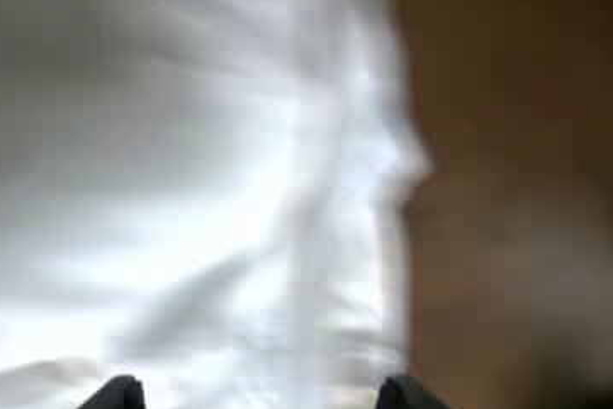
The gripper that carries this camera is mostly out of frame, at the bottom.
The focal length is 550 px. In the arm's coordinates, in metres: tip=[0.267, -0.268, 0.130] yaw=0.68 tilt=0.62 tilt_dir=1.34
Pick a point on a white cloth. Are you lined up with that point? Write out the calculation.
White cloth: at (43, 214)
Where the gripper would land if lowered vertically: (86, 265)
Gap right in the image ≈ -0.016 m
Gap up in the image ≈ 0.020 m
Image right, in the arm's axes = (cos(yaw), sin(yaw)) = (cos(0.68), sin(0.68)) = (0.778, 0.629)
Image up, in the arm's axes = (-sin(yaw), cos(yaw)) = (-0.629, 0.778)
Move = gap right · image right + gap up · image up = -0.016 · (0.778, 0.629) + 0.020 · (-0.629, 0.778) = (-0.025, 0.005) m
New position = tip + move = (0.267, -0.268) + (-0.025, 0.005) = (0.242, -0.263) m
Distance to move = √((-0.025)² + 0.005²) = 0.025 m
Lined up (within 0.02 m)? 0.025 ≥ 0.02, so no
